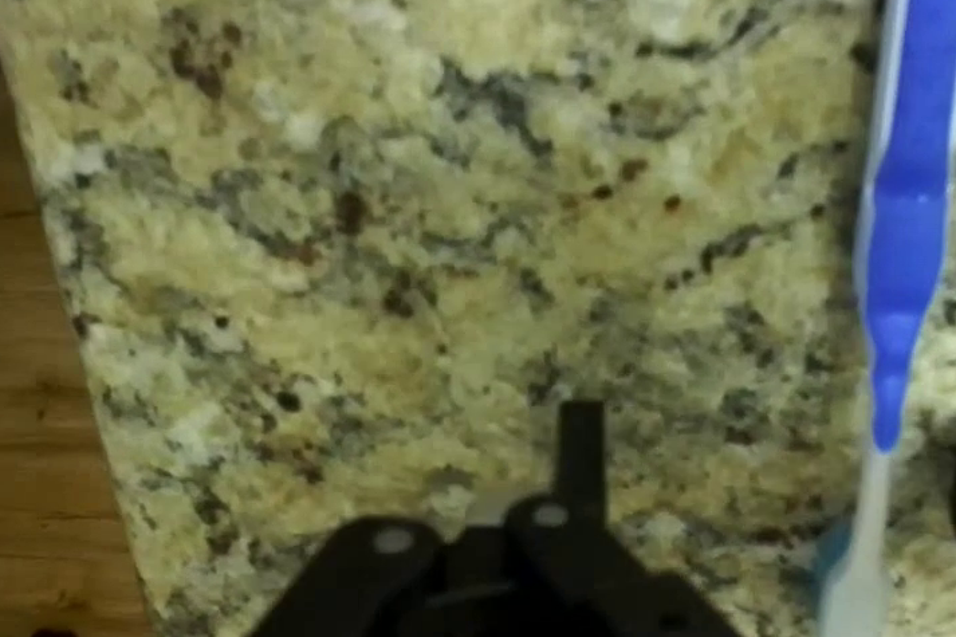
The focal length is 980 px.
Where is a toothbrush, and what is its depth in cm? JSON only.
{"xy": [904, 239], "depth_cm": 13.9}
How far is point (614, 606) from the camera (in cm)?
9.6
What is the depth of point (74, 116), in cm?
14.8
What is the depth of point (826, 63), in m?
0.137
